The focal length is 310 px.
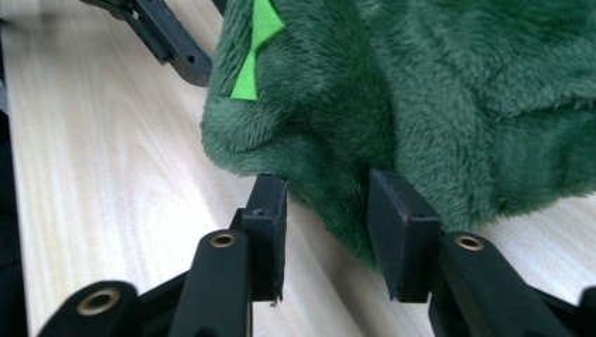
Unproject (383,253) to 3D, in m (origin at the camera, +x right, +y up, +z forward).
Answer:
(0.024, -0.024, 0.085)

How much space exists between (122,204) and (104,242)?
0.020 meters

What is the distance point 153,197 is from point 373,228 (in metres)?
0.116

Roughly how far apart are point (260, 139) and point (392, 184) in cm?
5.2

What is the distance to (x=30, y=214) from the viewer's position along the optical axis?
0.166 m

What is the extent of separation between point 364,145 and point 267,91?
4.1 centimetres

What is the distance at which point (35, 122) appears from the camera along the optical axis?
0.201 metres

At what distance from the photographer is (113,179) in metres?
0.168

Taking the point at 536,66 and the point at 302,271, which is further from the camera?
the point at 302,271

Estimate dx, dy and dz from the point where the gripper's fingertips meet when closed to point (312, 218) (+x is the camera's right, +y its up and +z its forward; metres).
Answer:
(-0.002, -0.016, 0.026)

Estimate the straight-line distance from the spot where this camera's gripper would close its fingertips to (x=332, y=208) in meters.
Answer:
0.013

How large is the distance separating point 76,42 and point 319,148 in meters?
0.236

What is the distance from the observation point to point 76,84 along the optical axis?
21.3cm

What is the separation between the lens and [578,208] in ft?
0.397

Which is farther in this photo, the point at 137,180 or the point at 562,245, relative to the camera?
the point at 137,180

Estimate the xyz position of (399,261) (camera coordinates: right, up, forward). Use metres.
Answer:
(0.025, -0.023, 0.073)

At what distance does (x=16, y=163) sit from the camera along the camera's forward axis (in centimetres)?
18.6

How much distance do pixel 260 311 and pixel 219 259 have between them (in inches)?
2.94

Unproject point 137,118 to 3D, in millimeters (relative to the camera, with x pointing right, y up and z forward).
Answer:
(-98, 30, 186)

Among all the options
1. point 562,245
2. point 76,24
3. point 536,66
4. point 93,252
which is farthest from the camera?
point 76,24

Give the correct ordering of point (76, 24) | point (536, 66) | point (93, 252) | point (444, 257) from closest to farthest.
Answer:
1. point (444, 257)
2. point (536, 66)
3. point (93, 252)
4. point (76, 24)

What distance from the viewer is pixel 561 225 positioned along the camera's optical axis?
0.391ft

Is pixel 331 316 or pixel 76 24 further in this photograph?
pixel 76 24

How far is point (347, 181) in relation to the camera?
4.83 inches

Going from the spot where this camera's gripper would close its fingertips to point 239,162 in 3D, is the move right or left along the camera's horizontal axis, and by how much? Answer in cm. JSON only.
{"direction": "left", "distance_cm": 3.2}

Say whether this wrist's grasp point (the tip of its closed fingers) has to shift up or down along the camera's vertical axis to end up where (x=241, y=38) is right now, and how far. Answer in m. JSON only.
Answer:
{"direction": "up", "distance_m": 0.052}

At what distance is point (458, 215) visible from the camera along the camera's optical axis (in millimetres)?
95
